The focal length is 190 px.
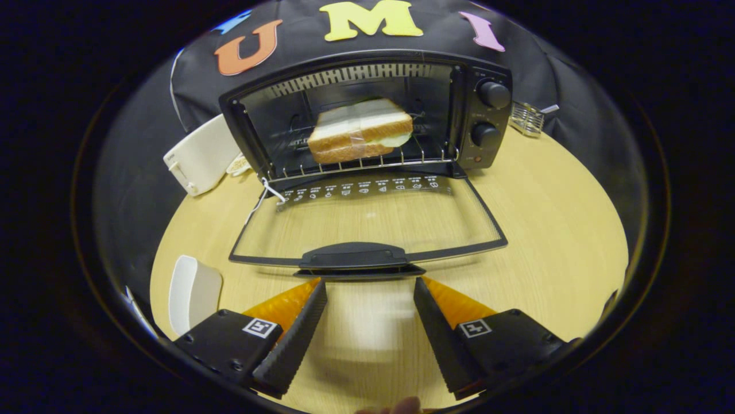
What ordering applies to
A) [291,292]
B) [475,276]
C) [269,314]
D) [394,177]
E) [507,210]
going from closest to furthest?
[269,314] → [291,292] → [475,276] → [507,210] → [394,177]

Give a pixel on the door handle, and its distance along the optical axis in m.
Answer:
(353, 255), 0.149 m

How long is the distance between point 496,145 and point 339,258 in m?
0.24

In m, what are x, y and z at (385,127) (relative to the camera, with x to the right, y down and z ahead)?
(0.012, -0.094, 0.167)

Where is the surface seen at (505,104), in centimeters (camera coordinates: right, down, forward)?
(15.3, -14.0, 13.4)

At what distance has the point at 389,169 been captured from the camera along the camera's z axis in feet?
0.84

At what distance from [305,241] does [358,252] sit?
81 millimetres

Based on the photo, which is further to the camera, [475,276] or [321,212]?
[321,212]

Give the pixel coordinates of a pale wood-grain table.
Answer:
[551,230]

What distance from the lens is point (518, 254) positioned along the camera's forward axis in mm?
152

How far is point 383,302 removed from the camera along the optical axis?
143mm

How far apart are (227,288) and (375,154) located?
10.16 inches

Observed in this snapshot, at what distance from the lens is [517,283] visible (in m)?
0.13

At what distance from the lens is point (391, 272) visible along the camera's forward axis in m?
0.15

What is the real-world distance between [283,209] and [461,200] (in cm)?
24.3

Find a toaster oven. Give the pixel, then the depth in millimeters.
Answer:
(367, 115), 186 millimeters

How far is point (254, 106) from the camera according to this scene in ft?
0.53

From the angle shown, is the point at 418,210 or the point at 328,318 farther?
the point at 418,210

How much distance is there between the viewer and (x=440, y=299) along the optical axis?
10.4 cm

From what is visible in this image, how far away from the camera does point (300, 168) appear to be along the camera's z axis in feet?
0.83
